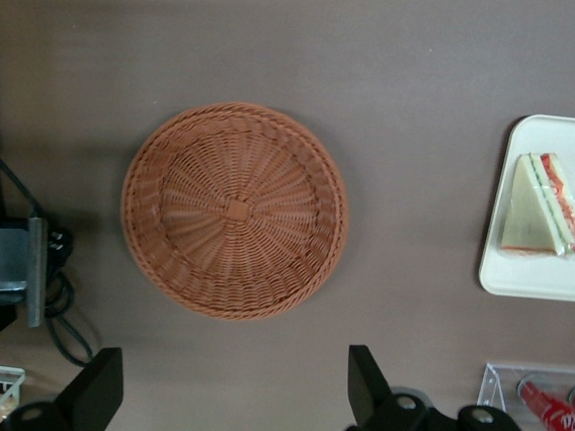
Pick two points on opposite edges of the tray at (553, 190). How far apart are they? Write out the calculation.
Actual size ≈ 26.9 cm
Edge pixels: (545, 297), (560, 117)
Size in pixels = √((560 − 545)² + (297 − 117)²) = 181 px
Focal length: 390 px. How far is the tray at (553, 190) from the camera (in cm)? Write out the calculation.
Depth = focal length × actual size / size in pixels = 390 × 26.9 / 181 = 58.0 cm
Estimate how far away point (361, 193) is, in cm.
55.7
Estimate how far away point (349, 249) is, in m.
0.577
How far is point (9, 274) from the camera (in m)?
0.532
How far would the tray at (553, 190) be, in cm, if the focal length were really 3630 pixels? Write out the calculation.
Depth = focal length × actual size / size in pixels = 3630 × 26.9 / 181 = 539.5 cm
